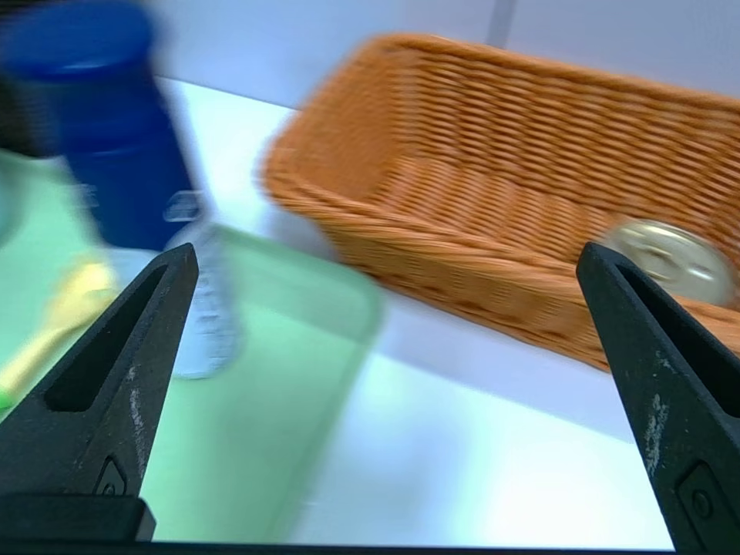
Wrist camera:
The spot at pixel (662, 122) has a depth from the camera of 329 mm.
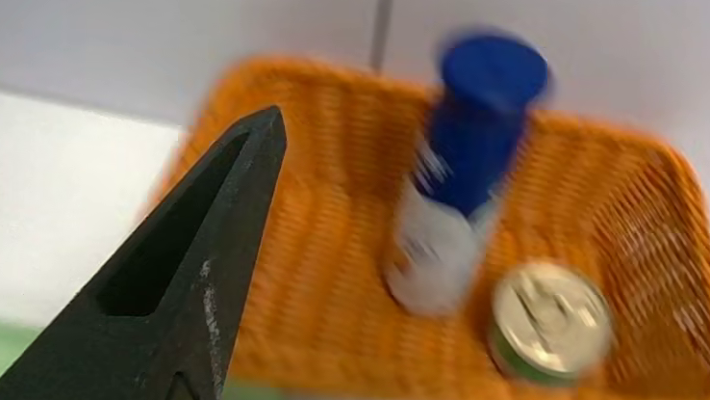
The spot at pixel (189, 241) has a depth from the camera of 101 mm.
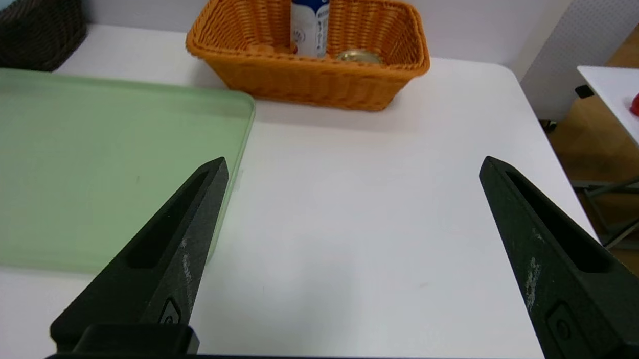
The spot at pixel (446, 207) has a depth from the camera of 367 mm.
